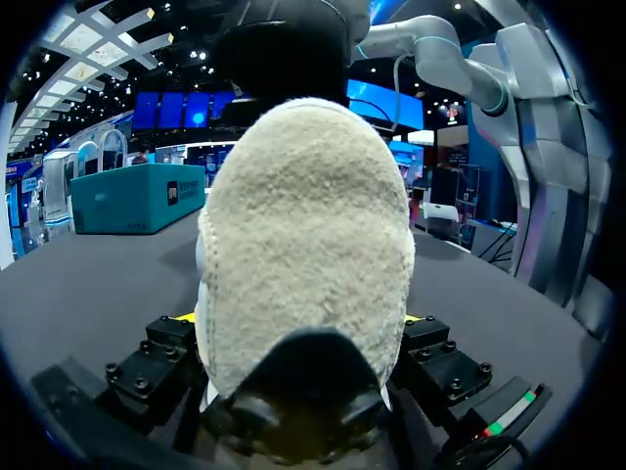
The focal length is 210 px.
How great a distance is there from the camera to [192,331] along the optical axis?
0.223 ft

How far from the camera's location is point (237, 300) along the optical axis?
49 mm

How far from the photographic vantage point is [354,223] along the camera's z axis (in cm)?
5.3

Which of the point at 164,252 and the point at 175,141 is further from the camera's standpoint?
the point at 175,141

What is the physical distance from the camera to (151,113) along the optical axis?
386.7cm

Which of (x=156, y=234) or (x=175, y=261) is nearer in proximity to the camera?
(x=175, y=261)

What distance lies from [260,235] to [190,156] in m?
6.028

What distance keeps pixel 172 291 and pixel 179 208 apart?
0.359 meters

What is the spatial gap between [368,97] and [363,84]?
18.5cm

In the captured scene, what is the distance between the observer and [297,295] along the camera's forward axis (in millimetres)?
49

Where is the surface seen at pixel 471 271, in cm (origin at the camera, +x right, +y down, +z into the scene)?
(24.4, 5.5, 23.1)

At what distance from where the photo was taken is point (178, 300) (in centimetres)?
15.5

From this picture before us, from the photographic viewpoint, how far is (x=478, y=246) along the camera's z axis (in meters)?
0.827

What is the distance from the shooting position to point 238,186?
5.3 centimetres

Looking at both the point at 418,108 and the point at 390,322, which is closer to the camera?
the point at 390,322

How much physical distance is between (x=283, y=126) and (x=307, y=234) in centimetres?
3.2

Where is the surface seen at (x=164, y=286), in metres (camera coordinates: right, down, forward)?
(-0.147, 0.054, 0.173)

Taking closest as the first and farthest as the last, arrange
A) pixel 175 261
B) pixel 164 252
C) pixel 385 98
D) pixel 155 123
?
pixel 175 261
pixel 164 252
pixel 385 98
pixel 155 123

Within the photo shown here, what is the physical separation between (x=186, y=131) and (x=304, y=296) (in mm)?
6205

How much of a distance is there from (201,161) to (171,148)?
1031 mm

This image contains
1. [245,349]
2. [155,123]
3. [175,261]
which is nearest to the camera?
[245,349]

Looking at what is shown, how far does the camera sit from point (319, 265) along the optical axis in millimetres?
51

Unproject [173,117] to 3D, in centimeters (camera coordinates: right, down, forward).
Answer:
(-371.1, -324.1, 419.6)
